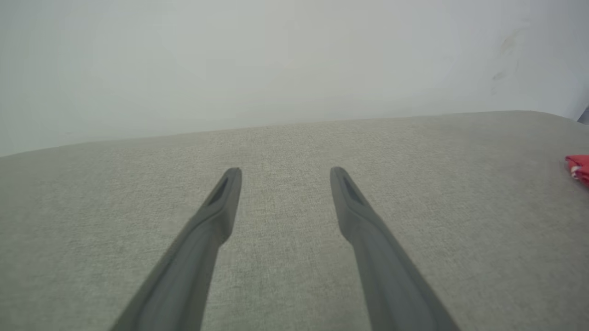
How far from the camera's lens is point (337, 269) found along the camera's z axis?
154mm

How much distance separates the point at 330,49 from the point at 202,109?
1.051 feet

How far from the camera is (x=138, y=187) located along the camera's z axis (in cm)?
22.7

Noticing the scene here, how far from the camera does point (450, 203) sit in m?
0.205

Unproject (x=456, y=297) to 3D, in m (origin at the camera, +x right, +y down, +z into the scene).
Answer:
(0.104, 0.090, 0.138)

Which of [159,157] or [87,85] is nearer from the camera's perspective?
[159,157]

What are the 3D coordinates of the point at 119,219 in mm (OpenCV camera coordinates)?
(-151, 54, 189)

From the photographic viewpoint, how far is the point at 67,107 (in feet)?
1.529

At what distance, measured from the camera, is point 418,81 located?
1.901 feet

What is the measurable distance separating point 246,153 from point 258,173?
48mm

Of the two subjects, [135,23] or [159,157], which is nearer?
[159,157]

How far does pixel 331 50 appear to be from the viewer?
0.500 metres

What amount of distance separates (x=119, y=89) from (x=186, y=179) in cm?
38.3

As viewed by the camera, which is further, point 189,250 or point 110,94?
point 110,94

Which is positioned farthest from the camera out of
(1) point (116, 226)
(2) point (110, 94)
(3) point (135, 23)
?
(2) point (110, 94)

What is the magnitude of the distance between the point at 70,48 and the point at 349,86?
588 mm

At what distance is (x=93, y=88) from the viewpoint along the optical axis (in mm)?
456

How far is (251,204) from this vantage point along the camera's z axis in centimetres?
20.5

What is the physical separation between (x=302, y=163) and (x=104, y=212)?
0.196 m

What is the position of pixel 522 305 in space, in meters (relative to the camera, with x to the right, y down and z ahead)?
(0.147, 0.095, 0.133)

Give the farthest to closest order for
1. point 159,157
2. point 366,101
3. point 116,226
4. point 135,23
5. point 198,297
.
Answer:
1. point 366,101
2. point 135,23
3. point 159,157
4. point 116,226
5. point 198,297

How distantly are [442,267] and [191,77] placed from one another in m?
0.523

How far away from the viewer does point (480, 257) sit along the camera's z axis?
0.526 feet
